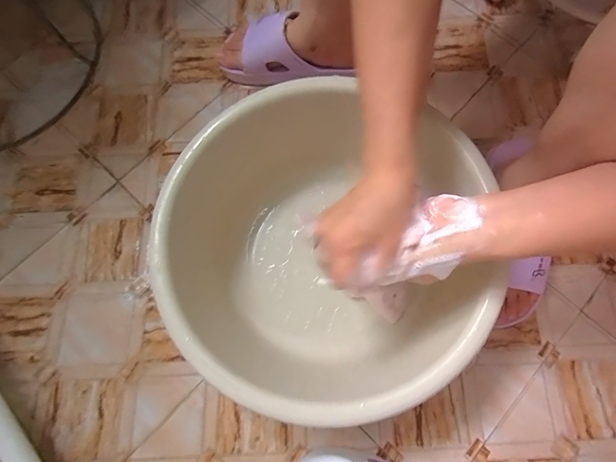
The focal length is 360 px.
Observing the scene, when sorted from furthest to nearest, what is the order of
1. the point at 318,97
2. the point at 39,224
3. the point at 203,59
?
the point at 203,59 → the point at 39,224 → the point at 318,97

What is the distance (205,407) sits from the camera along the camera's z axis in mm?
446

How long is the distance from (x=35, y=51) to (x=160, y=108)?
0.798ft

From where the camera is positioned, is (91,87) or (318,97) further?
(91,87)

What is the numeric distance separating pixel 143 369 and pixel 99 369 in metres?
0.06

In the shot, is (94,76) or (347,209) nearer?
(347,209)

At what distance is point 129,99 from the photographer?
0.59 metres

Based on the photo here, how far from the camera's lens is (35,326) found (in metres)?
0.50

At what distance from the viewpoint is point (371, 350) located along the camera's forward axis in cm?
43.2

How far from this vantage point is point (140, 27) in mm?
622

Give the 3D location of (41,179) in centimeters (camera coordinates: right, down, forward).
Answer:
(-39.1, -7.6, 55.8)

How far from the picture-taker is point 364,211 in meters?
0.29

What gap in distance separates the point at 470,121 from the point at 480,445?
44.0 cm

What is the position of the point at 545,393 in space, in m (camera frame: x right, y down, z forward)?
(0.292, 0.199, 0.418)

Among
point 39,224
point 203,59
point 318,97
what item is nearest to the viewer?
point 318,97

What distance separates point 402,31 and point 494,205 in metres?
0.16

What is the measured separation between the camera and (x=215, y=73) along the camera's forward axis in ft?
1.93

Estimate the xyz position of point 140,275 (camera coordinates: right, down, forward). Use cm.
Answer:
(-22.8, 6.1, 50.9)

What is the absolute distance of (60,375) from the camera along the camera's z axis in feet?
1.55

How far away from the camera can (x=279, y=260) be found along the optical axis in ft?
1.61

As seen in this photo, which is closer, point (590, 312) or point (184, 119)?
point (590, 312)

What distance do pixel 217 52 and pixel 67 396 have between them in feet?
1.72

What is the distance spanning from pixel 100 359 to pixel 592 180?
56.4 centimetres
